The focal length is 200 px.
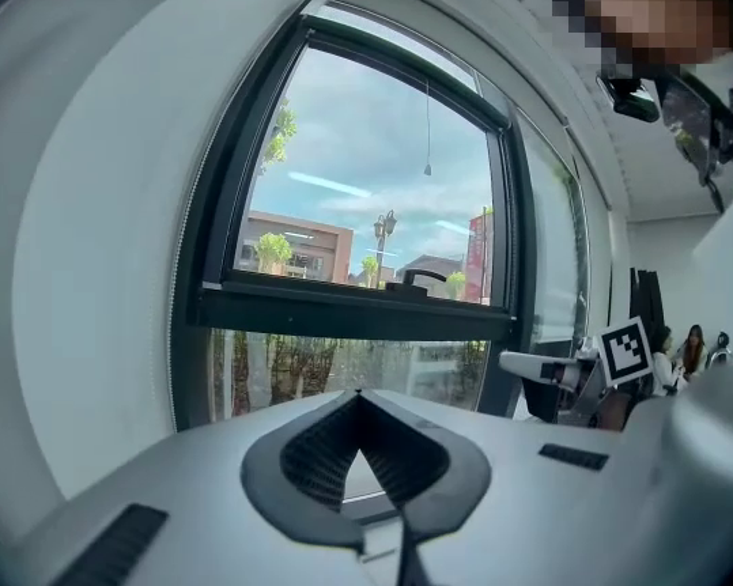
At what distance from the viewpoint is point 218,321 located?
0.310 m

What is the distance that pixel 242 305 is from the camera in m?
0.324

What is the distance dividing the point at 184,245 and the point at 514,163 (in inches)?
39.75

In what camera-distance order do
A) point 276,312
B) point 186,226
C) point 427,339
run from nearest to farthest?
point 186,226
point 276,312
point 427,339

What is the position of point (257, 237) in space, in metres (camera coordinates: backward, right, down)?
(-0.361, -0.210, -0.109)

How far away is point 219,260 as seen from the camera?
297 mm

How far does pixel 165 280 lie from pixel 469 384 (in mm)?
921

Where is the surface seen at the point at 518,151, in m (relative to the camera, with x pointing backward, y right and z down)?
(-0.602, 0.594, -0.542)

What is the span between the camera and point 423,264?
52.1 cm

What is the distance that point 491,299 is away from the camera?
663 millimetres

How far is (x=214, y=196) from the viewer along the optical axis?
0.903 ft

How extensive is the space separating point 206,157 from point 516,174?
0.925 meters

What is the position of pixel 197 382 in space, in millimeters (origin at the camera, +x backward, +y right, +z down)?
(-306, -321, 174)

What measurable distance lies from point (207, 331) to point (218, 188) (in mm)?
272

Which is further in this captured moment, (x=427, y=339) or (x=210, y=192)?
(x=427, y=339)

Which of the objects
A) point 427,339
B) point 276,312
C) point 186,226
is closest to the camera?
point 186,226

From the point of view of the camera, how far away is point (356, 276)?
1.474 ft

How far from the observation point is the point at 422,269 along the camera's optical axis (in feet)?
1.703

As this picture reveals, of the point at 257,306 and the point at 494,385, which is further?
the point at 494,385

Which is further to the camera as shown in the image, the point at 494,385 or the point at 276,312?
the point at 494,385

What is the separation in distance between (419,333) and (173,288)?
1.640 feet

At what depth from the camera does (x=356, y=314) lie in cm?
41.5

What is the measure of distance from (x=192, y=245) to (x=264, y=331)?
190mm
